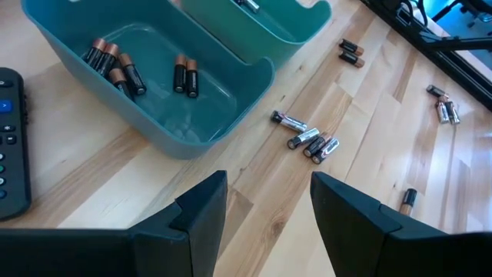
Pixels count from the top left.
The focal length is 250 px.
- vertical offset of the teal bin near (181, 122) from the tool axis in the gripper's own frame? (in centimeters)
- Down: 2 centimeters
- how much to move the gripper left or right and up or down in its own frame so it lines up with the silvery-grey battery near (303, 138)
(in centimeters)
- Right: 6 centimeters / down: 5 centimeters
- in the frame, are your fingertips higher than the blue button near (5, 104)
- No
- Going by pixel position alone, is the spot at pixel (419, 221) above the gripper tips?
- No
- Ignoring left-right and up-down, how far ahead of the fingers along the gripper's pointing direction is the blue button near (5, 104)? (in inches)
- 4 inches
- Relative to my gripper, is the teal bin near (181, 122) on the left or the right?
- Left
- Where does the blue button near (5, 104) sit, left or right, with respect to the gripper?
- Left
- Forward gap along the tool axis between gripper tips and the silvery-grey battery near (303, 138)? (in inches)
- 8 inches
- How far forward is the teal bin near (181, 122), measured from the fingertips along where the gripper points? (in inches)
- 7 inches
